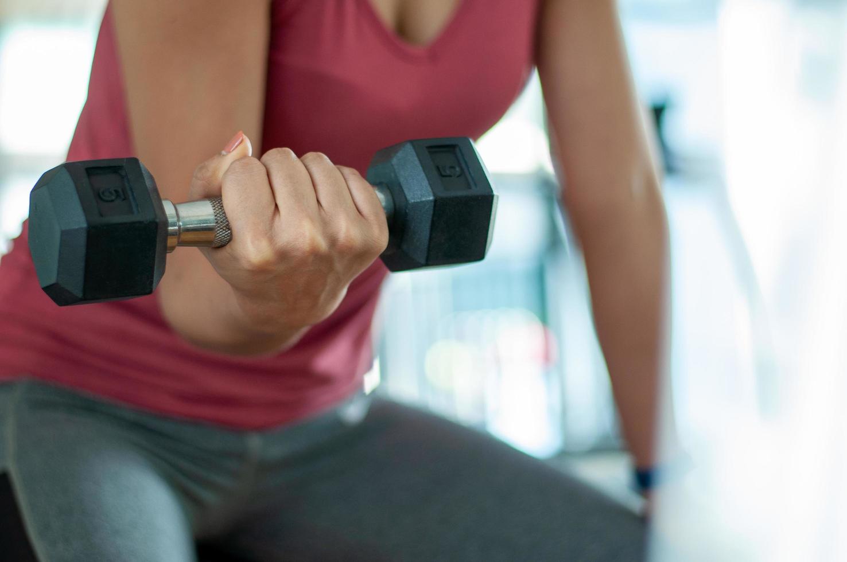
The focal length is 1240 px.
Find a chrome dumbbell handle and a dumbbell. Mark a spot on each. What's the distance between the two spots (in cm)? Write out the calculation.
Chrome dumbbell handle: pixel (216, 222), depth ≈ 58.2 cm
Dumbbell: pixel (143, 229), depth ≈ 55.7 cm
Difference across the image ≈ 2.9 cm
Depth difference = 58.2 - 55.7 = 2.5 cm
Straight-line distance = sqrt(difference across the image^2 + depth difference^2) = sqrt(2.9^2 + 2.5^2) = 3.8 cm
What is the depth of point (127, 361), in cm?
75.7
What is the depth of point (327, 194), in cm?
59.1
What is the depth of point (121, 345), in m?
0.758
